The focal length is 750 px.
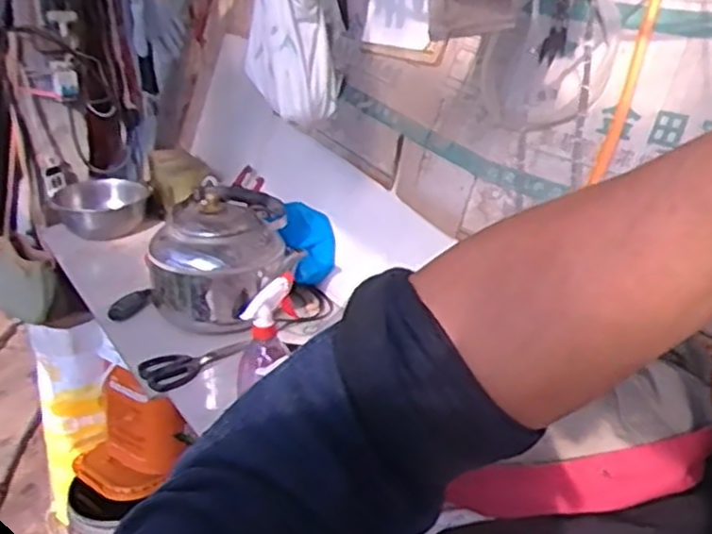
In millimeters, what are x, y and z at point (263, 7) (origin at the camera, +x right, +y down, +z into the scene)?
(-125, -353, 1016)

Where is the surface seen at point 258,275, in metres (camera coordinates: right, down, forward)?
(-0.161, 0.015, 1.231)

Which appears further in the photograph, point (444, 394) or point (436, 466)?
point (436, 466)

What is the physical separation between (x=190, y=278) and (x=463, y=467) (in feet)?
3.22

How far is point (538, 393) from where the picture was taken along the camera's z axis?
291 millimetres

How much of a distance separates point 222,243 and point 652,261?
104.6 centimetres

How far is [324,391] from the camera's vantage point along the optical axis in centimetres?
31.4

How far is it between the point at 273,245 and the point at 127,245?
665mm

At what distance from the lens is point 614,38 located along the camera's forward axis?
924 mm

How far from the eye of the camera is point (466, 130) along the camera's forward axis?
112.4cm

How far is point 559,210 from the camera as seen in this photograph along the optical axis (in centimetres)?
28.5

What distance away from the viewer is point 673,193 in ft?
0.82

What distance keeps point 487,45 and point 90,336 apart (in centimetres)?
121.6

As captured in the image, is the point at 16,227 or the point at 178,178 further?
the point at 16,227

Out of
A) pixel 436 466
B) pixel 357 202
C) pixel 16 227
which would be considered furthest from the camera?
pixel 16 227

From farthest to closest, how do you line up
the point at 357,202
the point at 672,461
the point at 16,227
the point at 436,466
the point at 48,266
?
1. the point at 16,227
2. the point at 48,266
3. the point at 357,202
4. the point at 672,461
5. the point at 436,466

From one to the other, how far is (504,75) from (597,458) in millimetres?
575

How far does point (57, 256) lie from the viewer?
181.2cm

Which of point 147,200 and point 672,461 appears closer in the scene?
point 672,461

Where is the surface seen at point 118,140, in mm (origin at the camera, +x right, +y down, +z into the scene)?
(-608, -325, 1918)

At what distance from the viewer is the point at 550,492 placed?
675 millimetres

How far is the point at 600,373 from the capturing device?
28.1cm

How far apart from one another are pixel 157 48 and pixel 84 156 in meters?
0.48
